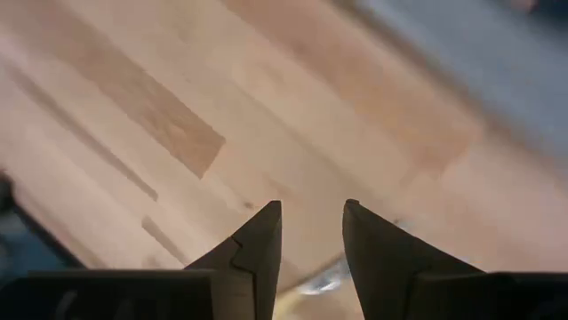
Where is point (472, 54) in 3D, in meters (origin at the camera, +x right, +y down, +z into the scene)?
(0.127, -0.071, 0.193)

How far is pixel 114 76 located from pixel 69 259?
0.747ft

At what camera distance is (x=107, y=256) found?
32.2 centimetres

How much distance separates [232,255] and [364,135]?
18.0cm

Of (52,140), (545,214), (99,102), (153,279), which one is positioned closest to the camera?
(153,279)

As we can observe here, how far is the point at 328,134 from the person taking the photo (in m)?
0.231

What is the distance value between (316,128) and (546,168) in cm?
16.0

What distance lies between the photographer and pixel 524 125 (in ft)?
0.629

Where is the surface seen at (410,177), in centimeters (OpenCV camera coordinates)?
(9.6, 1.3, 22.0)

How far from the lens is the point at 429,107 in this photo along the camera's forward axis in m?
0.207

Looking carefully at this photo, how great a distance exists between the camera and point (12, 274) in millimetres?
368

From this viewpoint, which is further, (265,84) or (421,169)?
(265,84)

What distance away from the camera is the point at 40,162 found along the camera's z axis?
32.3 cm

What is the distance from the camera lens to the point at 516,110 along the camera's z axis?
0.626ft

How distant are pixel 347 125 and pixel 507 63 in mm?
111

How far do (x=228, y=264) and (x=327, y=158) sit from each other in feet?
0.598

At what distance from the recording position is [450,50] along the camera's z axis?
0.196 m

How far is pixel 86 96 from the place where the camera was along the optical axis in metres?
0.289

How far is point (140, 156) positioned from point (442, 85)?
0.271 meters

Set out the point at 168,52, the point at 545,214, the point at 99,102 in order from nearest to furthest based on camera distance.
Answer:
the point at 545,214 → the point at 168,52 → the point at 99,102

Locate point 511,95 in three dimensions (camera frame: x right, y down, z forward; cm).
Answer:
(15.2, -4.3, 19.0)

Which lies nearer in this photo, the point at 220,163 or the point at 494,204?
the point at 494,204

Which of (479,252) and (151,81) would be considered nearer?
(479,252)
